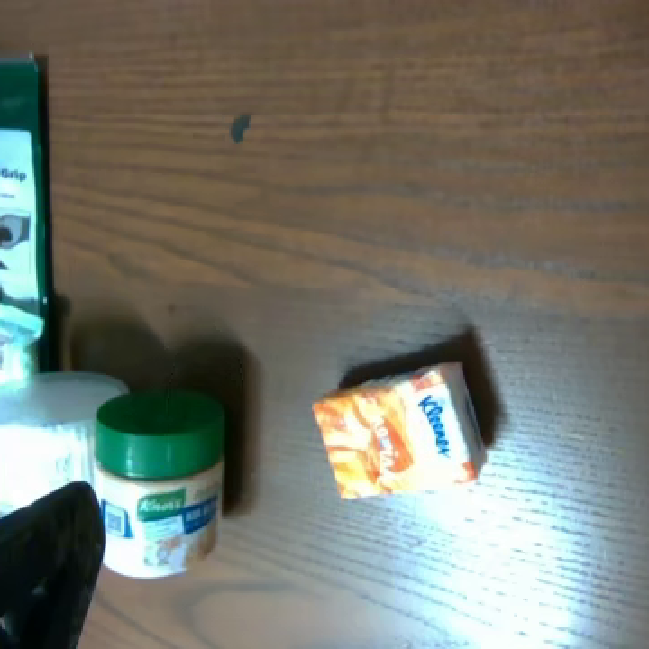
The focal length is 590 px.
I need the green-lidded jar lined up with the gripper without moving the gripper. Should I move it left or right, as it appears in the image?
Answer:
right
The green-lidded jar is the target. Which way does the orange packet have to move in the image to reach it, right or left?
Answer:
left
